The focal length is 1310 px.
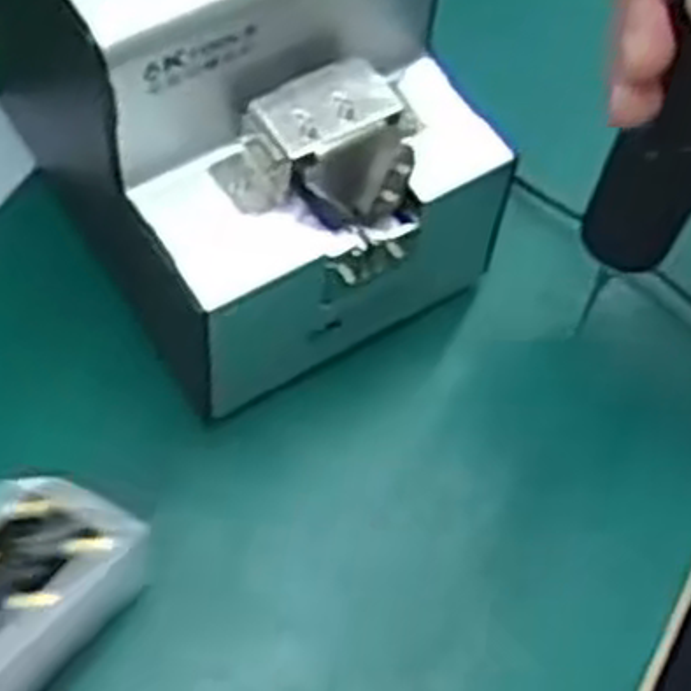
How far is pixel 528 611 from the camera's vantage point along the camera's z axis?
45.3cm

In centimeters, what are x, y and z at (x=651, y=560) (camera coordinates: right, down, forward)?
(10.8, 7.6, 46.4)

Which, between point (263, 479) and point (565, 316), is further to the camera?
point (565, 316)

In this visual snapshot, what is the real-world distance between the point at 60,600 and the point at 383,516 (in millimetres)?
119

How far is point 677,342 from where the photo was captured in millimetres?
512

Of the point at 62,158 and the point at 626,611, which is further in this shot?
the point at 62,158

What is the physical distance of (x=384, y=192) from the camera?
1.418 feet

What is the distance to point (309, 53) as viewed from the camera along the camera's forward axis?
431mm

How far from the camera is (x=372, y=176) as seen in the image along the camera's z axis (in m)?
0.429

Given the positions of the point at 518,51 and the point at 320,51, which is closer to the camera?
the point at 320,51

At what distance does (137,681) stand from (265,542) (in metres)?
0.061

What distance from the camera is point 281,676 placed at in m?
0.435

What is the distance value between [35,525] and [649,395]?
9.18 inches

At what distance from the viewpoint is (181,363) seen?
47.1cm

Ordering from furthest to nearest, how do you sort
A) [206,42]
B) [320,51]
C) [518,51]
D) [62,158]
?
[518,51] → [62,158] → [320,51] → [206,42]

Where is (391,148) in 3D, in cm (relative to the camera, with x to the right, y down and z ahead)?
(1.5, -6.4, 42.6)

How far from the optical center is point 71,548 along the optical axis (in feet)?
1.353

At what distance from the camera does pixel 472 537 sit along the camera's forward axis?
1.524ft

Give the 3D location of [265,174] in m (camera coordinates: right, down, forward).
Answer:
(-0.026, -0.055, 0.423)

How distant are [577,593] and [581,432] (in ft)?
0.214

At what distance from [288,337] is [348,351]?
35 mm

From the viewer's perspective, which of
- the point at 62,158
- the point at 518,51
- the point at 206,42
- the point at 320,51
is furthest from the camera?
the point at 518,51

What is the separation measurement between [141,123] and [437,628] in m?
0.194
